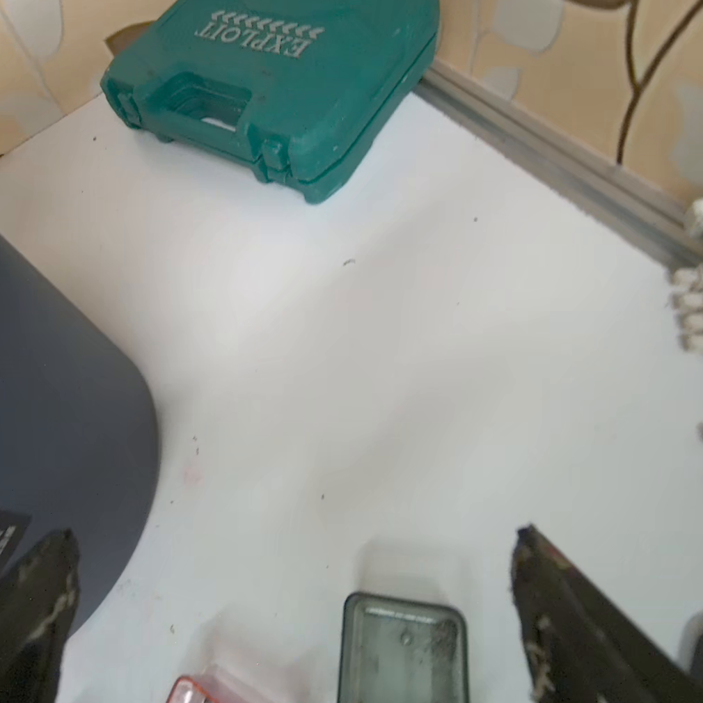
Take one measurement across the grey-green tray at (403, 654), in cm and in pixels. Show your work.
True span ≈ 5.3 cm
Edges: (340, 657), (467, 657)
Span in pixels = 467 − 340 = 127 px
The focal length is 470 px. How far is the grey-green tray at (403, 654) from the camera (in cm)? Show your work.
Distance from the camera = focal length × true span ÷ span in pixels = 470 × 5.3 ÷ 127 = 19.6 cm
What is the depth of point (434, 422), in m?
0.254
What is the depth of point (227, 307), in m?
0.326
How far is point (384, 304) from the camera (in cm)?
29.8
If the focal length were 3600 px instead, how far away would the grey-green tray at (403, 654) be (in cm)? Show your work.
Distance from the camera = focal length × true span ÷ span in pixels = 3600 × 5.3 ÷ 127 = 150.2 cm
